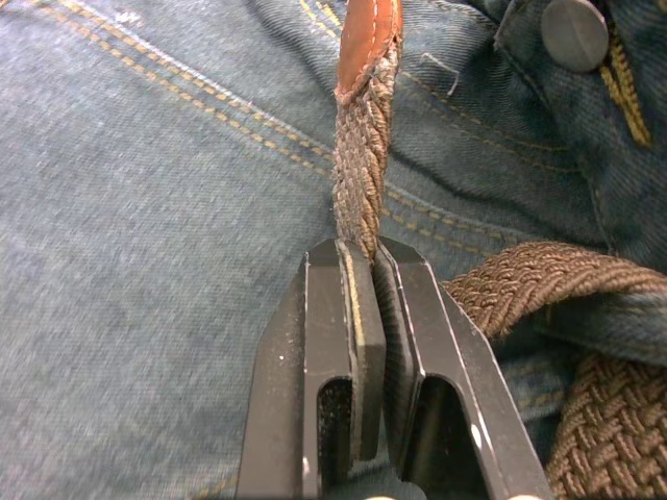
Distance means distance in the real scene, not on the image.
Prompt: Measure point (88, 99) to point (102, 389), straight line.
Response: 9 centimeters.

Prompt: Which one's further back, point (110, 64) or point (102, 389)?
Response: Point (110, 64).

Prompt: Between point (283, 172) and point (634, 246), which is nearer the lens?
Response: Point (634, 246).

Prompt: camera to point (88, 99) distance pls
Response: 13 centimeters.

